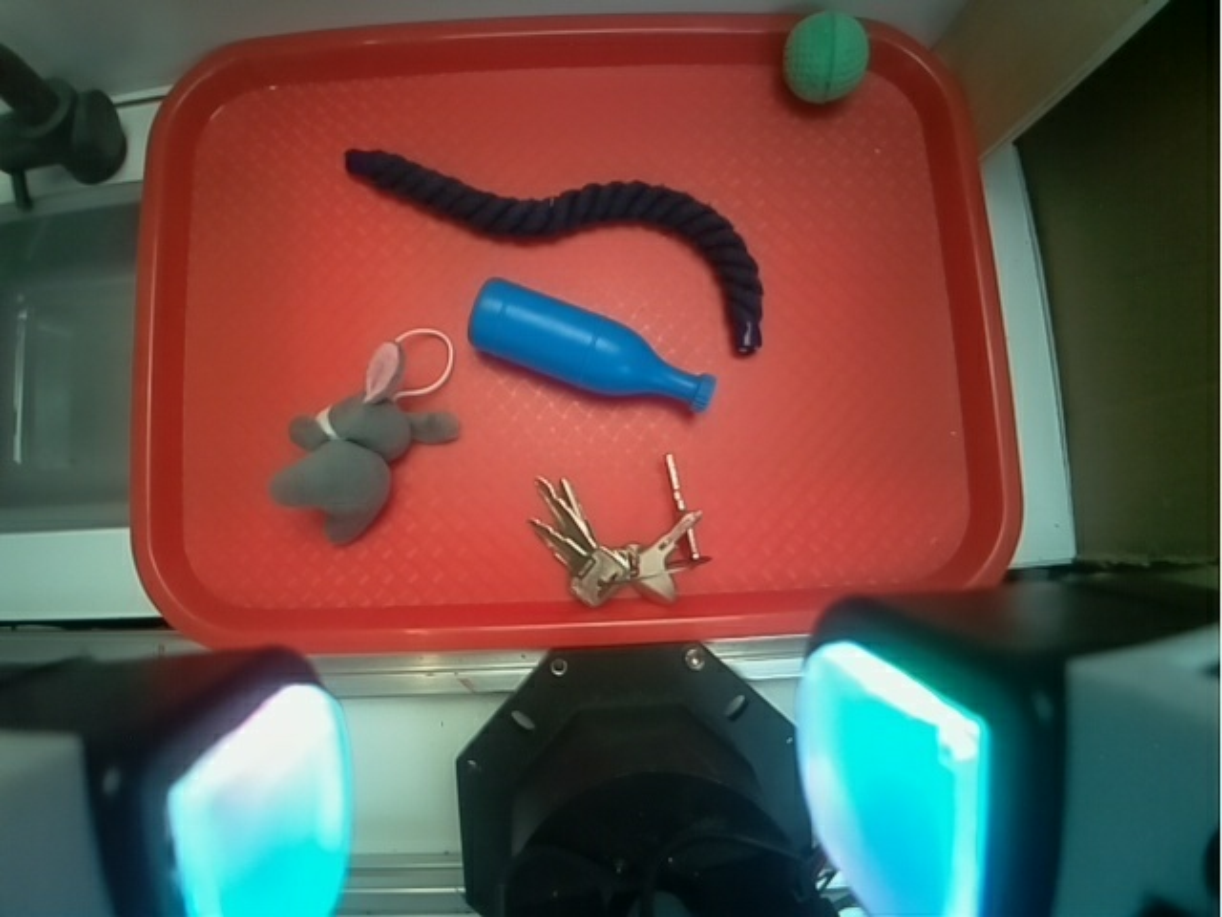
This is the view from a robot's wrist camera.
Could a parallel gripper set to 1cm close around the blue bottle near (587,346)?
nope
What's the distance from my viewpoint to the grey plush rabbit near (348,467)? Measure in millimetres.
272
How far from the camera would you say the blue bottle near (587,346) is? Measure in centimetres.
27.2
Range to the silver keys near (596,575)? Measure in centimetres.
28.1
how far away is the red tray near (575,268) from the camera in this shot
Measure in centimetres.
30.3
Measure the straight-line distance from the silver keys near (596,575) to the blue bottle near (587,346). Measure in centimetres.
10.1
